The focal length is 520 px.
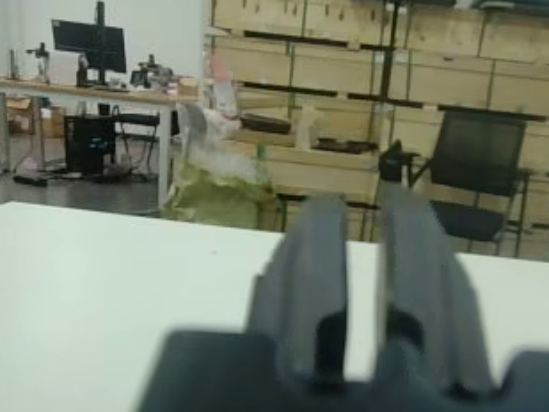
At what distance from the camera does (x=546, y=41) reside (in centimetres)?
264.1

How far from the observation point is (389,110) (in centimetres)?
294.9

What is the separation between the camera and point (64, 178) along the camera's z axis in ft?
14.410

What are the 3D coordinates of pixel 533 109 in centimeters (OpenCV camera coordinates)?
(132.7, -50.6, 256.7)

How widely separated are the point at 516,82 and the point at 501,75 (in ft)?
0.290

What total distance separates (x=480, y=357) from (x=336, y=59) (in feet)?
10.133

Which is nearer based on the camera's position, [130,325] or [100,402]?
[100,402]

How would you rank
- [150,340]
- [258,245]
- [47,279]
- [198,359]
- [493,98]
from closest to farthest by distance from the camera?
[198,359], [150,340], [47,279], [258,245], [493,98]

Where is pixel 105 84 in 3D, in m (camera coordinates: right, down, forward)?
(-1.054, -0.766, 3.622)

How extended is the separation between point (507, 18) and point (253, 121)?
4.921 feet

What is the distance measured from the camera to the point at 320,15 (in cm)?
299.5

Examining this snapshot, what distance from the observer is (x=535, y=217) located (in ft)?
8.600

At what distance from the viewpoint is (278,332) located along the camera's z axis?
0.075 m

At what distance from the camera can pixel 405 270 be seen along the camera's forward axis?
0.084 meters

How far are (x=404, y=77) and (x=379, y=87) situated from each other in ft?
0.493

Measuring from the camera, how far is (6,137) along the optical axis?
449.2 centimetres

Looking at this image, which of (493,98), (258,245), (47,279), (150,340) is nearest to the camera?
(150,340)

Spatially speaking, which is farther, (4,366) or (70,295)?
(70,295)

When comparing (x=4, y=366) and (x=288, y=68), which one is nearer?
(x=4, y=366)

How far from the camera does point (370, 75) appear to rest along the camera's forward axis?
2.961 meters

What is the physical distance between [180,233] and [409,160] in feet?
7.794

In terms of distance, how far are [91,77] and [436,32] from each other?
219.4 cm

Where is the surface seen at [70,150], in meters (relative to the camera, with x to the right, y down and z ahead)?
(-1.574, -0.426, 4.460)
